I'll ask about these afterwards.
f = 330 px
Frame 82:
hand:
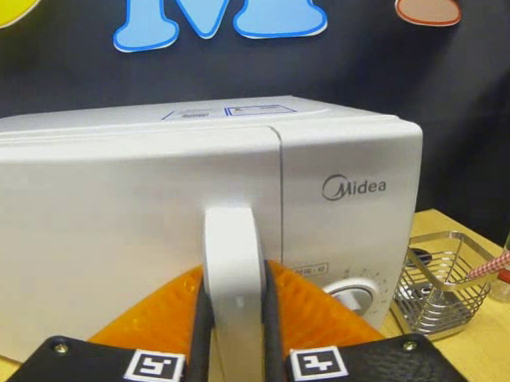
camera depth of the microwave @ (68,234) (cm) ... 12.9
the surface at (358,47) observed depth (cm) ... 42.9
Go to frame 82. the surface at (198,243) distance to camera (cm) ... 13.7
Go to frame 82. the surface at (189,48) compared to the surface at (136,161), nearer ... surface at (136,161)
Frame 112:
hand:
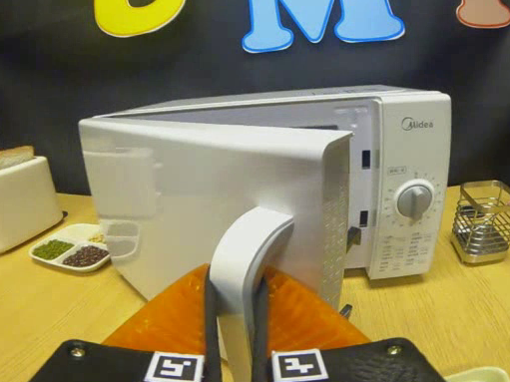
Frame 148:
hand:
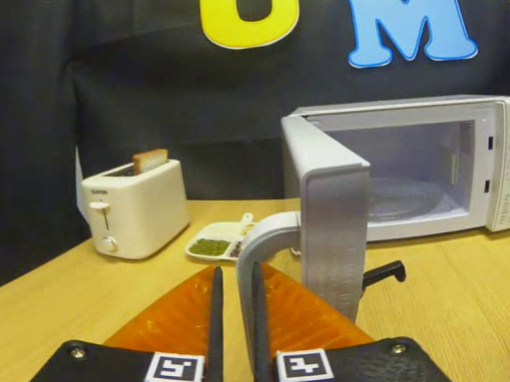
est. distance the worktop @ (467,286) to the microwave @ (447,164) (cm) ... 29.8
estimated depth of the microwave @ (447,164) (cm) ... 54.7
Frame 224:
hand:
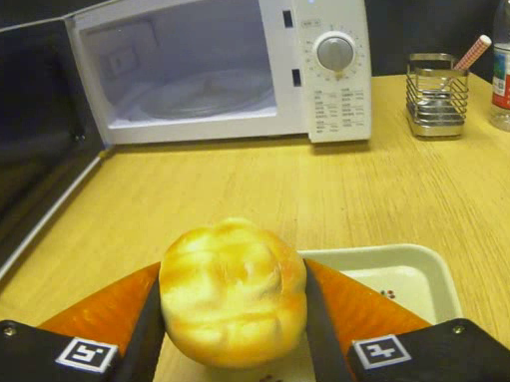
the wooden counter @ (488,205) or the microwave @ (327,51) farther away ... microwave
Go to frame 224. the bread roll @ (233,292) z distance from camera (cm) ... 11.3
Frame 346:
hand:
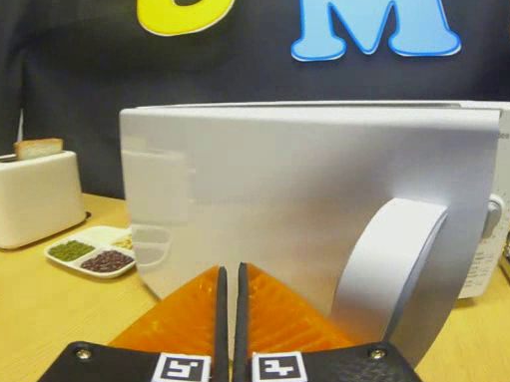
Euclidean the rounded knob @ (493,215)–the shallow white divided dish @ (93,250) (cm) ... 50.5
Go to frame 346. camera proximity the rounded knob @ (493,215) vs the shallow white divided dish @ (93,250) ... rounded knob
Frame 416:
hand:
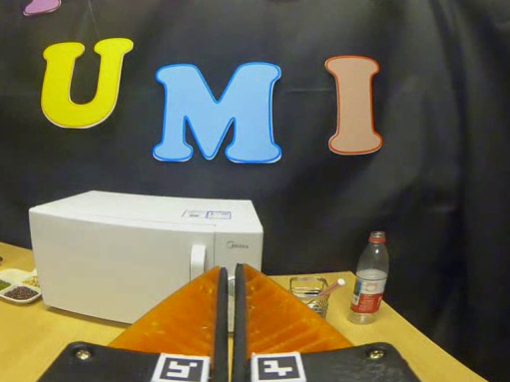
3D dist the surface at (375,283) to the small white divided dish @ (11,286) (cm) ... 74.2
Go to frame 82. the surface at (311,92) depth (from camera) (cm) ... 45.1
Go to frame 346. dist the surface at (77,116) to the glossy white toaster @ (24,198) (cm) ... 40.4
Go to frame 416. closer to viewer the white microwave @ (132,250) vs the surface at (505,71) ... white microwave @ (132,250)
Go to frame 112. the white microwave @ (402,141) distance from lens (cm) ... 27.4
